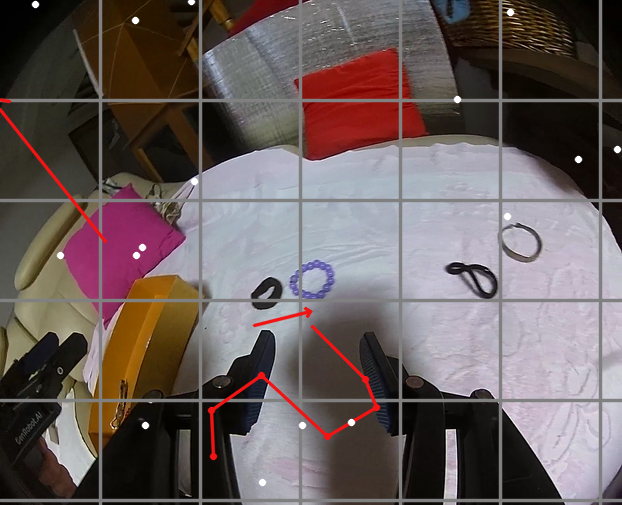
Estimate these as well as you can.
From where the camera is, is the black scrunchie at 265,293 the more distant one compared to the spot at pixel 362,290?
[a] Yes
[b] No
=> a
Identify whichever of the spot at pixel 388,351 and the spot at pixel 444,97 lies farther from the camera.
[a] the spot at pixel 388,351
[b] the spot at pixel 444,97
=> b
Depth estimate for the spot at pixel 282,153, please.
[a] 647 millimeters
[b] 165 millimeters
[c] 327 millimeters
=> a
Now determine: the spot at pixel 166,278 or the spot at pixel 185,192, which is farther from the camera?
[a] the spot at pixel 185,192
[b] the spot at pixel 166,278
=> a
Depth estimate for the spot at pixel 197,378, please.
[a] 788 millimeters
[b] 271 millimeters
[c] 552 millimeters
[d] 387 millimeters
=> b
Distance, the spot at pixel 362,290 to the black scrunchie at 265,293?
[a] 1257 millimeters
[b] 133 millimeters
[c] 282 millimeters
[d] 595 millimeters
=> b
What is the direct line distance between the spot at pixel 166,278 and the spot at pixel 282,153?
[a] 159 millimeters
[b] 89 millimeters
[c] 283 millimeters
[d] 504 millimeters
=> d
